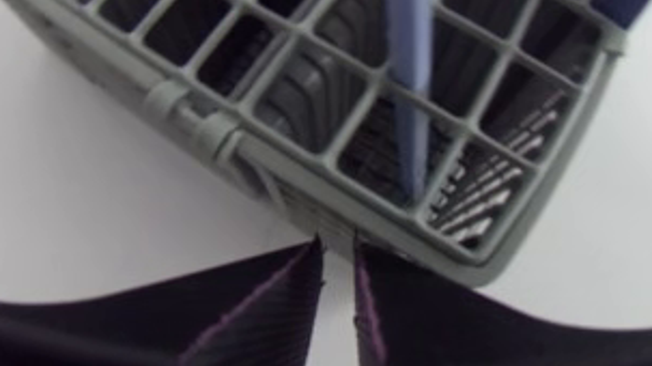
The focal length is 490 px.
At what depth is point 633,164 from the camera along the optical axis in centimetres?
29.7

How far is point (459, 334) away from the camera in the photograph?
0.052 meters

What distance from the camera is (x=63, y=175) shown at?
0.323 metres

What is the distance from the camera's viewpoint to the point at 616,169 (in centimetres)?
29.7

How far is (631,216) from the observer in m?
0.291

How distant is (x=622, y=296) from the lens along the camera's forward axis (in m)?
0.280

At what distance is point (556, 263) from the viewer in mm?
289

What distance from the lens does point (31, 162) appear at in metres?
0.326

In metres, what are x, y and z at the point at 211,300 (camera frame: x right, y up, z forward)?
(-0.016, -0.016, 0.064)

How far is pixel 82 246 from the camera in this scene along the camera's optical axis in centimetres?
31.6

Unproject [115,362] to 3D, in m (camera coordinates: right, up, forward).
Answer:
(-0.020, -0.017, 0.041)

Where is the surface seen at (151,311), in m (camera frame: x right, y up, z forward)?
(-0.022, -0.016, 0.057)
